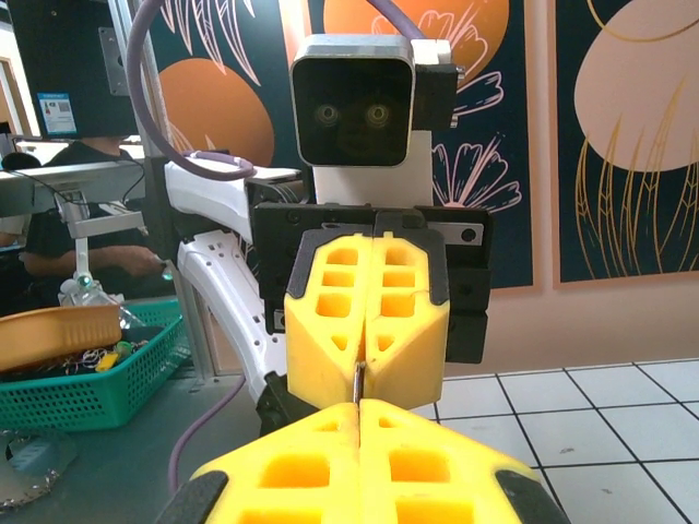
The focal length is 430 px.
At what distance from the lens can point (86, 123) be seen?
0.772 meters

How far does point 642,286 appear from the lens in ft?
2.250

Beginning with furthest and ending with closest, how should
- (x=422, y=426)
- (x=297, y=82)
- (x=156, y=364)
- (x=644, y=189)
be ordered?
(x=156, y=364) > (x=644, y=189) > (x=297, y=82) > (x=422, y=426)

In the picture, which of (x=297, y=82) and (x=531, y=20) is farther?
(x=531, y=20)

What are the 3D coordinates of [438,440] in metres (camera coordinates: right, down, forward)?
(0.015, 0.029, 0.072)

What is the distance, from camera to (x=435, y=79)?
151 mm

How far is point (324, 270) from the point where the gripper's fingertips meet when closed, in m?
0.062

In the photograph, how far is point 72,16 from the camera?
0.724 meters

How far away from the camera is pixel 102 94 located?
78.0cm

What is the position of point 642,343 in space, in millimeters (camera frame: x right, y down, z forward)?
(483, 126, 703)

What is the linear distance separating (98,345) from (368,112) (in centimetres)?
69.5

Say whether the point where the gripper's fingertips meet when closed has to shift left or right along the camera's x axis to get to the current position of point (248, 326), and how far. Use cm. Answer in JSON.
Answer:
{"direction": "left", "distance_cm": 10.4}

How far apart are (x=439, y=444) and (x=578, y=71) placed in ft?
2.321

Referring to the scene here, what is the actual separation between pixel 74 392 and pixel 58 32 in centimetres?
58.9

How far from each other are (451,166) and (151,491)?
1.970 ft

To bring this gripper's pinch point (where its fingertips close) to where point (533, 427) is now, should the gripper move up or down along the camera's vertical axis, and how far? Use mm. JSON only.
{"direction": "down", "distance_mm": 164}

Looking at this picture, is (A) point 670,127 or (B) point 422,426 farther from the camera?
(A) point 670,127

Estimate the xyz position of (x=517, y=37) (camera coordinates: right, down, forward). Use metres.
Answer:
(0.242, -0.330, 0.616)

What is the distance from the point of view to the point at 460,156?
665 mm

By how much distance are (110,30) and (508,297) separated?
0.841 metres

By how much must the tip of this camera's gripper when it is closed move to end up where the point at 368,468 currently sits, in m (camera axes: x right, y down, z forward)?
(0.001, -0.004, -0.029)

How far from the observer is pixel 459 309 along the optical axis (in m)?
0.188

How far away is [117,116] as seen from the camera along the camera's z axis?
80.6 centimetres

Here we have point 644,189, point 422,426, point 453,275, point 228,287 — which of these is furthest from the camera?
point 644,189

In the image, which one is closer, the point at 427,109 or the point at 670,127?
the point at 427,109

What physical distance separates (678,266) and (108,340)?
92.8cm

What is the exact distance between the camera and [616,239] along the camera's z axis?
2.211ft
